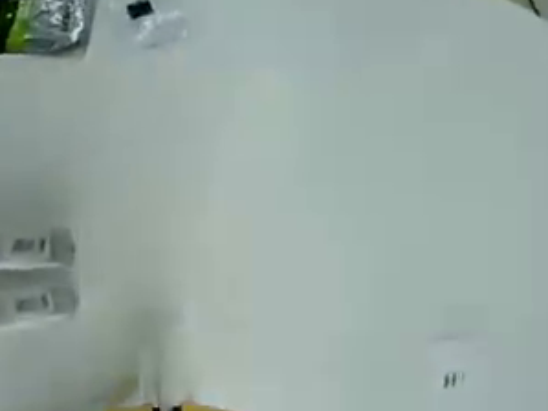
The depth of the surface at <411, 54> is 375 mm.
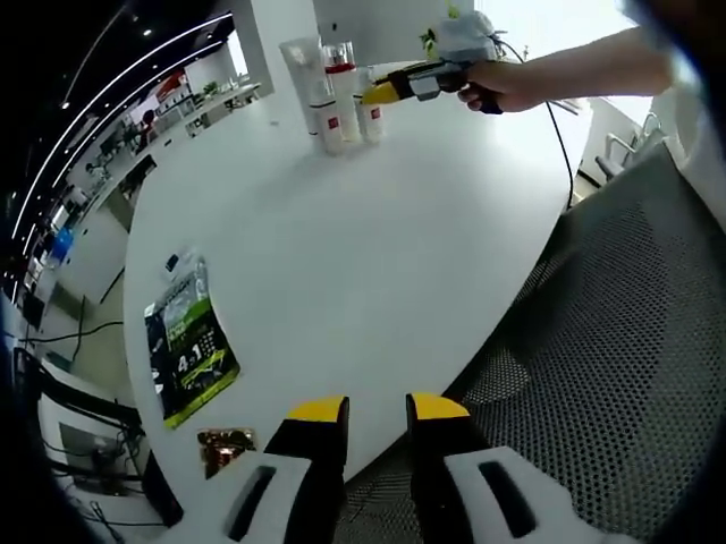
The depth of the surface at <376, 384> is 149 mm.
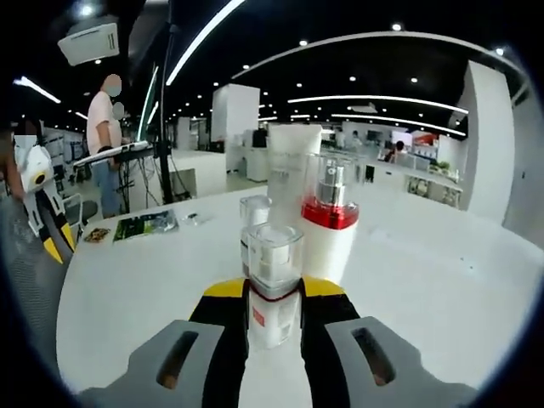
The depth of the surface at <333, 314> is 64 mm.
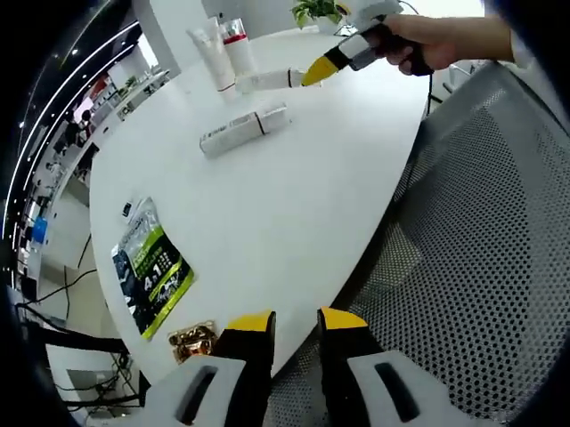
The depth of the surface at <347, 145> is 192 mm.
